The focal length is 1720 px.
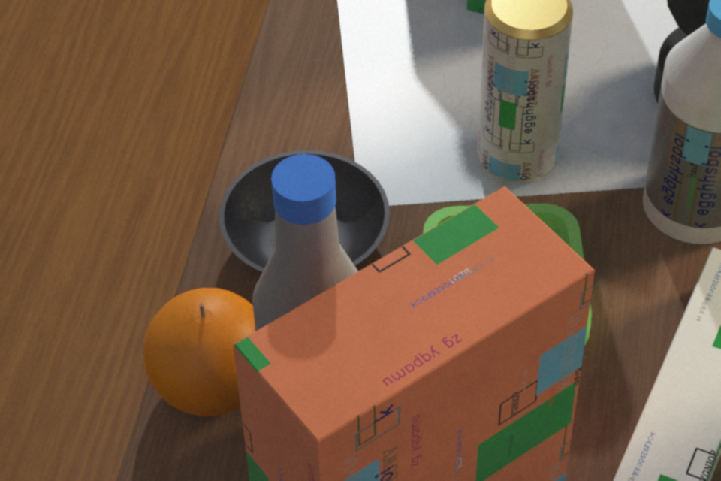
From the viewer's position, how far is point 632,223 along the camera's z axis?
3.588ft

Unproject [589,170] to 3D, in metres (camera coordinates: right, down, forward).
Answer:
(0.150, -0.045, 1.123)

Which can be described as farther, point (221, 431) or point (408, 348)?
point (221, 431)

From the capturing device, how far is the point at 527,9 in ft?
3.368

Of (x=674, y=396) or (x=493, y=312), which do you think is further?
(x=674, y=396)

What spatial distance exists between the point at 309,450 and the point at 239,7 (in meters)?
1.703

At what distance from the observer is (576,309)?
0.828 metres

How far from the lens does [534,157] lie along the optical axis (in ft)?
3.596

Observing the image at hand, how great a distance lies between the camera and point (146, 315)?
206.5cm

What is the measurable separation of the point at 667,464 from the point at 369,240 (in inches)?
9.55

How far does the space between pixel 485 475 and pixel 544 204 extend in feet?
0.821

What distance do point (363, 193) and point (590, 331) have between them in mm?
169

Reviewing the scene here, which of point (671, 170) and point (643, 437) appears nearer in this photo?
point (643, 437)

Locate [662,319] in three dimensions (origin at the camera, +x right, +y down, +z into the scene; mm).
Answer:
(183, 48, 1044)

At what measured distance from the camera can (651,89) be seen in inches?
46.05

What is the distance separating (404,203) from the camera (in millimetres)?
1107

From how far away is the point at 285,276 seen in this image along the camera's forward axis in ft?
2.782
